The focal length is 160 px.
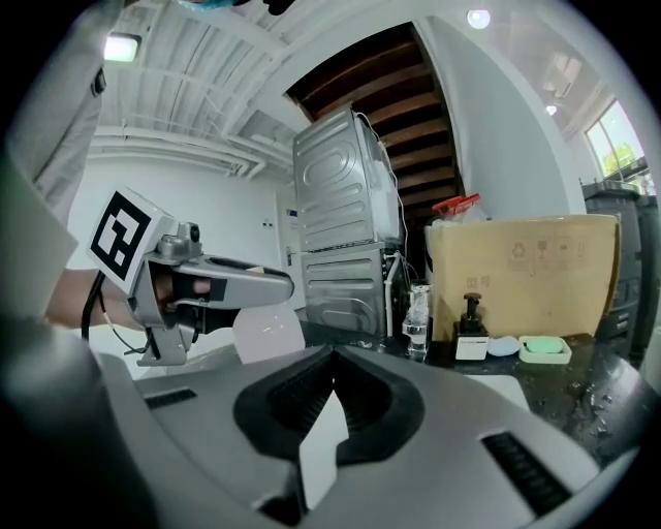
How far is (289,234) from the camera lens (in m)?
2.647

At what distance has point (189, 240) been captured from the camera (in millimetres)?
123

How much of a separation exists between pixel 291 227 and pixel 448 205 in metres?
2.525

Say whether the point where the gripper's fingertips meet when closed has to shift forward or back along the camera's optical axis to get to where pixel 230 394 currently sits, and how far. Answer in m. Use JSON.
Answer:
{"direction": "back", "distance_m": 0.062}

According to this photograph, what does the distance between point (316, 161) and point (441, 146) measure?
145.1cm

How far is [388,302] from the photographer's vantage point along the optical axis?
67.8cm

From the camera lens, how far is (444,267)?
1.041 feet

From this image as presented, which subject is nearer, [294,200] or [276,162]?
[276,162]

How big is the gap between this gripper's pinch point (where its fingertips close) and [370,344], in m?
0.342

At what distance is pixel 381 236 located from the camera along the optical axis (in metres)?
0.703

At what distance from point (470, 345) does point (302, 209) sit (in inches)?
37.72

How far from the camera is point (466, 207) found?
0.434 m

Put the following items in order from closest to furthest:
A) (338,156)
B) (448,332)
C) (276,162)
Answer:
(448,332) < (338,156) < (276,162)

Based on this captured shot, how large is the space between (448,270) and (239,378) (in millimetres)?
400

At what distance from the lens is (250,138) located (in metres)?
1.404

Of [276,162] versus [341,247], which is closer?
[341,247]

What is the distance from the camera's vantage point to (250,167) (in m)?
1.881

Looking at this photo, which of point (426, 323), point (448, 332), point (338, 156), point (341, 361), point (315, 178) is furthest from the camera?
point (315, 178)

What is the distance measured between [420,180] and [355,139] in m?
1.350

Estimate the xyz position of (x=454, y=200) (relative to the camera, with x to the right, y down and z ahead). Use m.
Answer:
(0.467, -0.259, 0.490)

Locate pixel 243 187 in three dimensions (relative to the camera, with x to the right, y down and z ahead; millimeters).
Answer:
(-1355, -1203, 2000)

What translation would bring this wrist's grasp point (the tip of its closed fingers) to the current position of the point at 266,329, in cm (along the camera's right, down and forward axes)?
(-6.1, 0.9, 4.0)

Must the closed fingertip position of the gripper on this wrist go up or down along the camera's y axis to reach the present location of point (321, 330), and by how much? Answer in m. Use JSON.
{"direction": "down", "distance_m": 0.165}

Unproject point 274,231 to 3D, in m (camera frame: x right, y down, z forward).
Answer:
(-0.966, -0.583, 2.407)

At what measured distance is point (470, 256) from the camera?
0.276 m

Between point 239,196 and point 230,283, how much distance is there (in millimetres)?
2486
